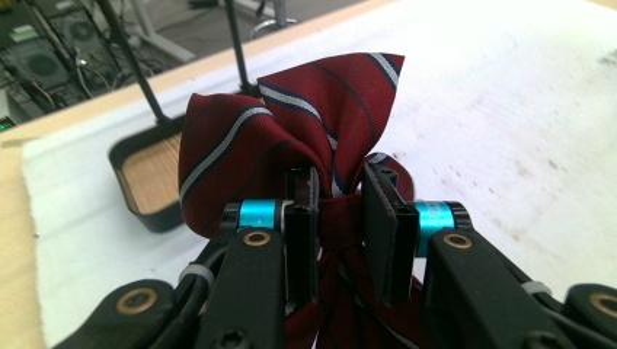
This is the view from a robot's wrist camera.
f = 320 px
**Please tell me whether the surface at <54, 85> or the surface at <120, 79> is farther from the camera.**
the surface at <120, 79>

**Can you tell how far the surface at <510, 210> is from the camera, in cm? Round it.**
about 26 centimetres

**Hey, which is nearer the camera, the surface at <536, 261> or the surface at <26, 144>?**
the surface at <536, 261>

